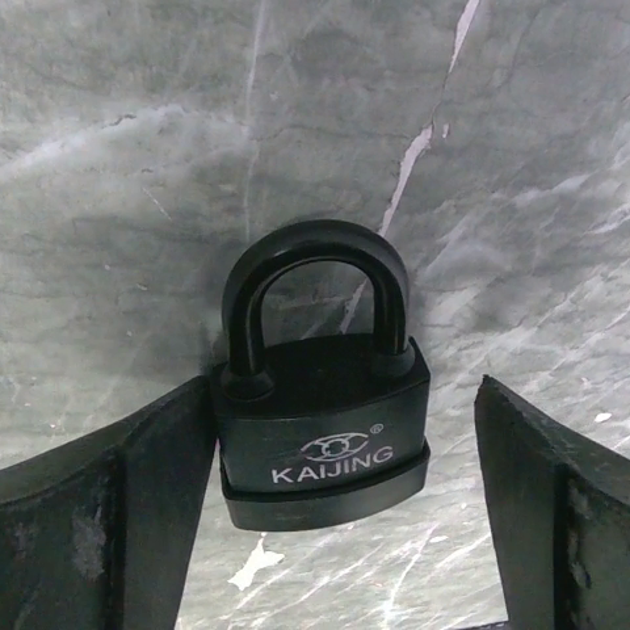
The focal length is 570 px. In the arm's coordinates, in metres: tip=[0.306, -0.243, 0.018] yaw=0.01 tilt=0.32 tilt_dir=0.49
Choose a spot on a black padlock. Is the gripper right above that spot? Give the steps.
Black padlock: at (322, 397)
Where the gripper would land: (345, 384)
Error right in the image ≈ -0.008 m
Error up in the image ≈ 0.010 m, ignoring height (the point only appears below the landing spot because of the viewpoint)
Image right, in the arm's axes = (cos(yaw), sin(yaw)) = (cos(0.01), sin(0.01)) = (1.000, 0.010)
Image up, in the arm's axes = (-sin(yaw), cos(yaw)) = (-0.010, 1.000)
Move = error right × image right + error up × image up = -0.008 × (1.000, 0.010) + 0.010 × (-0.010, 1.000) = (-0.008, 0.010) m
Target = tip + move = (0.306, -0.243) + (-0.008, 0.010) = (0.298, -0.233) m
Length of the move = √((-0.008)² + 0.010²) = 0.013 m
Lined up (within 0.02 m)? 0.013 < 0.02, so yes
